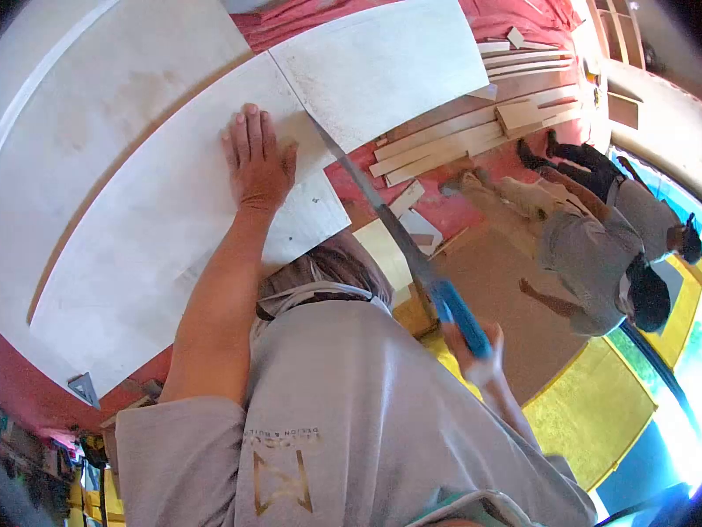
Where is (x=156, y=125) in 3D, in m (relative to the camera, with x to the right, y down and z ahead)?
(-0.328, -0.241, 0.328)

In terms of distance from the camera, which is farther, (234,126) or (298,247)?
(298,247)

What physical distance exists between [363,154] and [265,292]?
3.331ft

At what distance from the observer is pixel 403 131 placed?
4.377ft

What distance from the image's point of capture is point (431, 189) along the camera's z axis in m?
1.597

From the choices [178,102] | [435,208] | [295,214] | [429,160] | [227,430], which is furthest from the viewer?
[435,208]

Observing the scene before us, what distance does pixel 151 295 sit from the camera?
1.583 ft

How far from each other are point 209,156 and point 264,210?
0.469 ft

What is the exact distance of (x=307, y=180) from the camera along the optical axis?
51.6 cm

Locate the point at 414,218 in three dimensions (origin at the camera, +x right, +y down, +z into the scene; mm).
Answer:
(406, -284, 1678)

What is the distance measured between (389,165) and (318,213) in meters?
0.977

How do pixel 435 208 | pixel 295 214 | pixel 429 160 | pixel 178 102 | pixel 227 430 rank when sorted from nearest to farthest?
pixel 227 430, pixel 178 102, pixel 295 214, pixel 429 160, pixel 435 208

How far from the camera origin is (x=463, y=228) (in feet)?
5.990

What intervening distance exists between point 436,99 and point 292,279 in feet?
1.686

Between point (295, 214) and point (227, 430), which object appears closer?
point (227, 430)

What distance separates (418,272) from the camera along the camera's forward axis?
1817 mm

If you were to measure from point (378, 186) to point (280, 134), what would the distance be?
3.578 feet

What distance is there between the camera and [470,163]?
152.4 cm

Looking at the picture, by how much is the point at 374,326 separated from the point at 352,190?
1171mm

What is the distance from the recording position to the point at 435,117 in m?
1.337

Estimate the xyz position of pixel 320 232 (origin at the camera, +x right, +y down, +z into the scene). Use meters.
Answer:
(-0.065, -0.067, 0.585)

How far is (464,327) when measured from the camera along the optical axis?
328 millimetres
